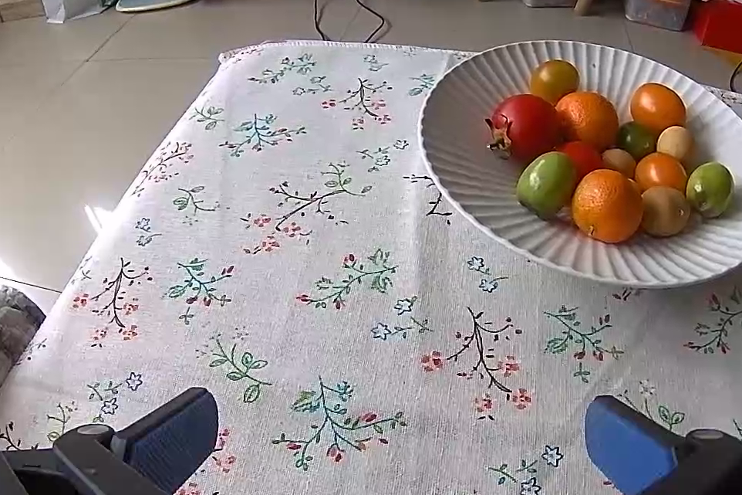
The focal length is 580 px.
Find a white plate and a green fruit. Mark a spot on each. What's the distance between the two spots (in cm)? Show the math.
White plate: pixel (480, 184), depth ≈ 28.6 cm
Green fruit: pixel (549, 180), depth ≈ 26.6 cm
Offset in the image plane ≈ 3.1 cm
Depth offset = 28.6 − 26.6 = 2.0 cm
Distance = √(offset in the image plane² + depth offset²) = √(3.1² + 2.0²) = 3.7 cm
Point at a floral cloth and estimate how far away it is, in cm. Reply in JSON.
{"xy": [403, 378], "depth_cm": 25.2}
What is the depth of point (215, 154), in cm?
35.3
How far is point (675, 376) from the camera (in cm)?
24.7
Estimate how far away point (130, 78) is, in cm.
101.5
